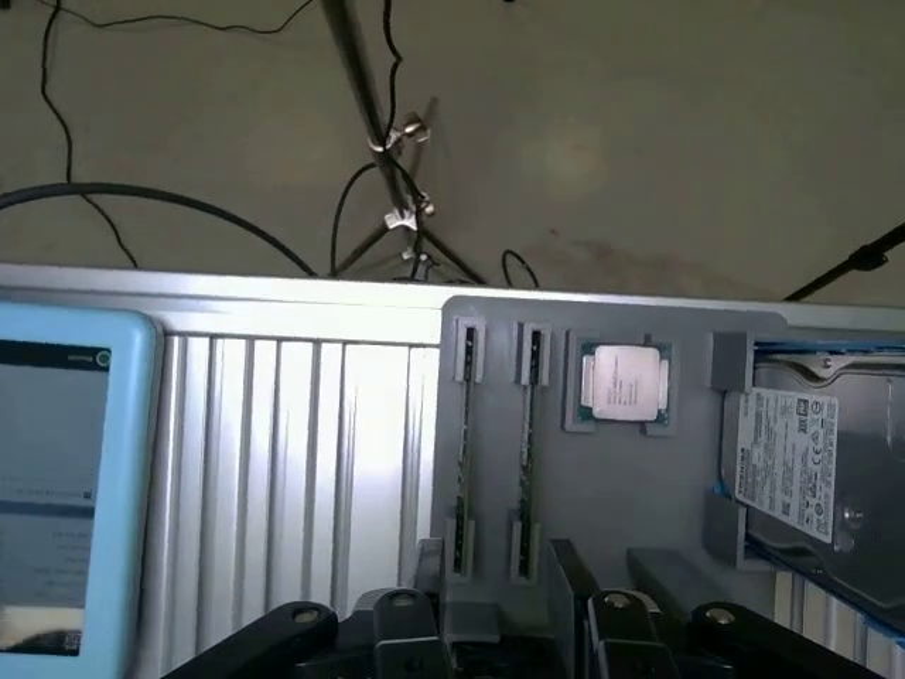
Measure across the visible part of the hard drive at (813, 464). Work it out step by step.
True size ≈ 10.5 cm
Edge pixels: (813, 345), (813, 579)
Size in the image = 579 - 345 = 234 px
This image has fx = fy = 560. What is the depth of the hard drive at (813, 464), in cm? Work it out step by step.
Depth = focal length * true size / size in the image = 560 * 10.5 / 234 = 25.1 cm
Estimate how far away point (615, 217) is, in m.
1.20
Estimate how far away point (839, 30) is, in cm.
123.2
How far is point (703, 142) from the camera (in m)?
1.21
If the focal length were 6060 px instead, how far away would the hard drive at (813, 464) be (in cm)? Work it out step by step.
Depth = focal length * true size / size in the image = 6060 * 10.5 / 234 = 271.9 cm
